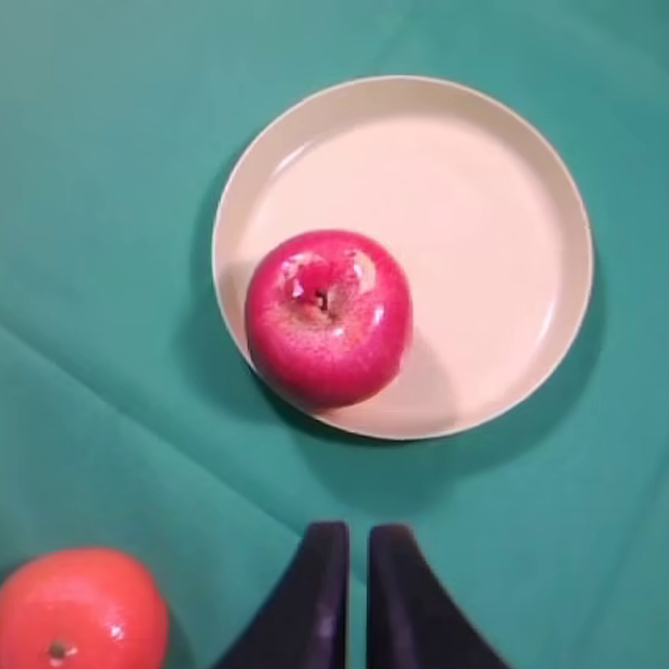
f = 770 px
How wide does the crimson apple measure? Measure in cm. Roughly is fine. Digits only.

7

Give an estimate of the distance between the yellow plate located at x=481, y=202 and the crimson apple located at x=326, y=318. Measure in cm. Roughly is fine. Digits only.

13

